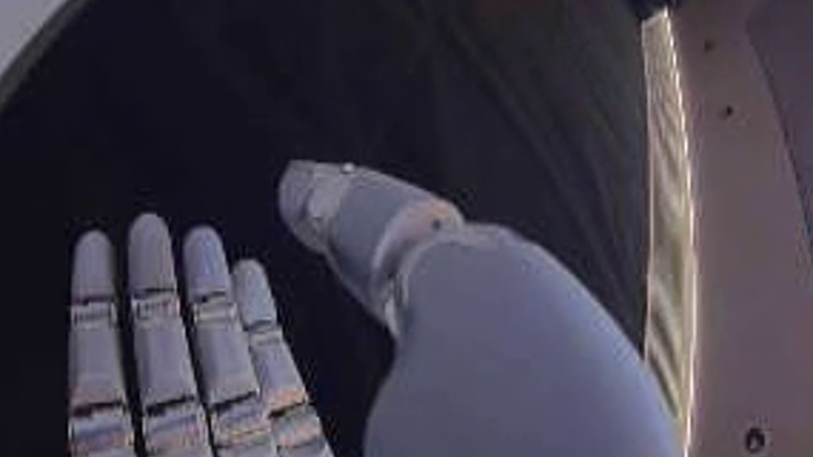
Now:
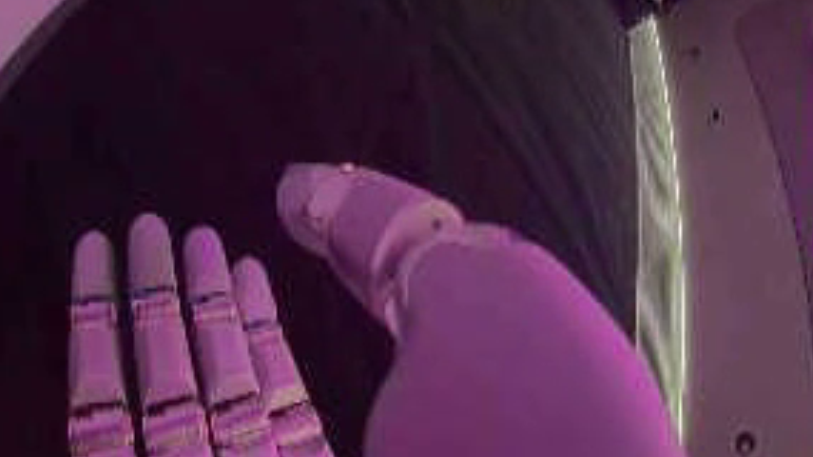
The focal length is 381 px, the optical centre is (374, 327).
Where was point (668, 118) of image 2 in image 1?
[681, 113]
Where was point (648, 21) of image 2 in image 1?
[662, 14]
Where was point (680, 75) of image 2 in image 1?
[692, 70]
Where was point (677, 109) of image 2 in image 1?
[690, 105]
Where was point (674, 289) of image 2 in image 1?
[686, 287]
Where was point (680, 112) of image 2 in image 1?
[692, 107]
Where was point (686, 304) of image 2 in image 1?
[697, 302]
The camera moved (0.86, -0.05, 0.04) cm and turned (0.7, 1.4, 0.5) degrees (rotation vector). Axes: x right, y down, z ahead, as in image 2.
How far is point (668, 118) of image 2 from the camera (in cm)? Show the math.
Same point in image 1: (681, 113)
Lens distortion: too large to triangulate
Depth ~ 160.0 cm
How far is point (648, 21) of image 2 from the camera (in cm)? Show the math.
Same point in image 1: (662, 14)
Lens distortion: too large to triangulate
Depth ~ 172.0 cm
